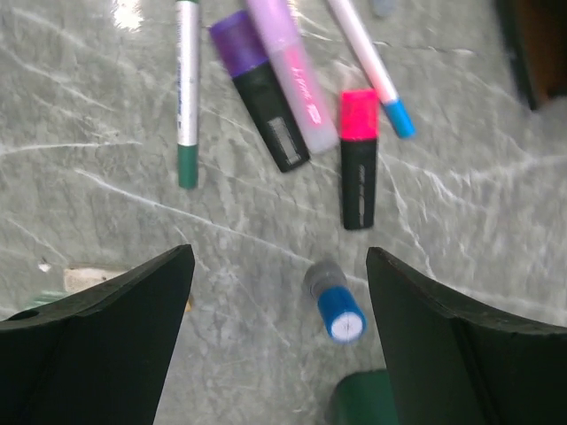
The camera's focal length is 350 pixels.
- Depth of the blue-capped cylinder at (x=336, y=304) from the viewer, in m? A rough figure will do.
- ~0.24 meters
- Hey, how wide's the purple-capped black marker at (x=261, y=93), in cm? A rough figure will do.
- ~3 centimeters
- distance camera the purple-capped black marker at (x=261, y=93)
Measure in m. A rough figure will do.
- ~0.22 meters
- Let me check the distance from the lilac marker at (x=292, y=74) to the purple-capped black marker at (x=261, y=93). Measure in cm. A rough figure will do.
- ~2 centimeters
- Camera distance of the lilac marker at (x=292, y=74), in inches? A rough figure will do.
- ~9 inches
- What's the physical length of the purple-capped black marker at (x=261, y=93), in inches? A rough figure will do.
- ~4 inches
